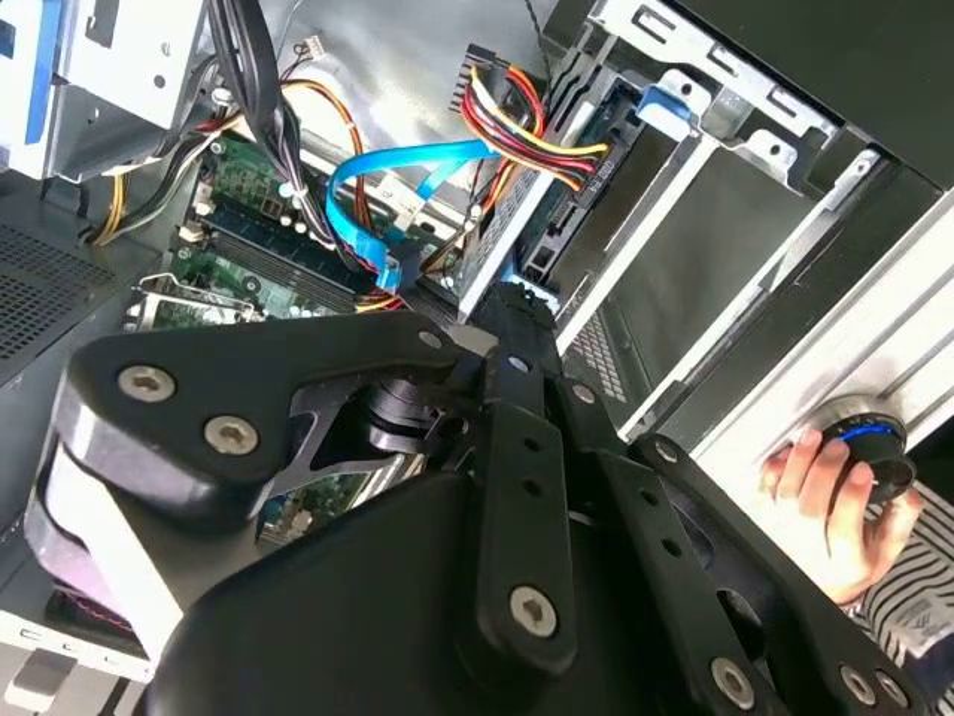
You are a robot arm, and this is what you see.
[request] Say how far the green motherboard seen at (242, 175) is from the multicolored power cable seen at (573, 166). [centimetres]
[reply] 22
